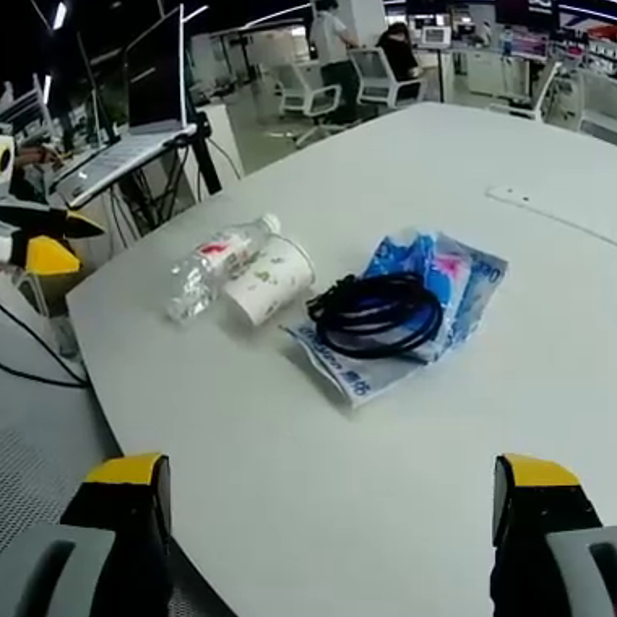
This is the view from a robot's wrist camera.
* **estimated width of the white paper cup (cm):** 5.2
* **est. length of the white paper cup (cm):** 8.2
